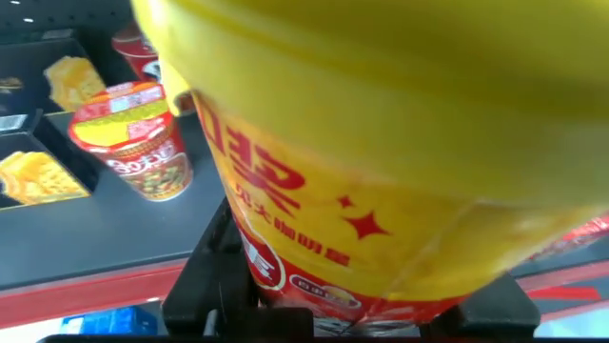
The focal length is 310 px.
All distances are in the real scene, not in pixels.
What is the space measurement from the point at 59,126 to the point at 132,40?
0.543 feet

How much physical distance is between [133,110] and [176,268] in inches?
6.18

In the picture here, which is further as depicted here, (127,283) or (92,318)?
(92,318)

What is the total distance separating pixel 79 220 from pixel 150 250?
94mm

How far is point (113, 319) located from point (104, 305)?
305 millimetres

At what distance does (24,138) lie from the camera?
0.275 m

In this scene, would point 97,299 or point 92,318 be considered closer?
point 97,299

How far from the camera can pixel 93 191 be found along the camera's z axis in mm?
353

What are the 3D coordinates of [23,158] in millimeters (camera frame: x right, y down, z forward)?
(-265, -15, 291)

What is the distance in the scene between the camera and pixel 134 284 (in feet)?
1.011

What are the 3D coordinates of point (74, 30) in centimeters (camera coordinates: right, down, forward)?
(-27.5, -17.2, 37.1)

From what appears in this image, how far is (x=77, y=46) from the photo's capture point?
0.368 meters

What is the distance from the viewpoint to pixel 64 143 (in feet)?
1.027

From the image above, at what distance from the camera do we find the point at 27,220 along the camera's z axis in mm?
334

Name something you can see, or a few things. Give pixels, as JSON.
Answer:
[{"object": "red-and-yellow can", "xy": [382, 191]}]

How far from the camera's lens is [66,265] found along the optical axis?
0.305m

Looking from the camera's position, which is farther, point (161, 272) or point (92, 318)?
point (92, 318)

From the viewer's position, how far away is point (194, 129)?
41.4cm
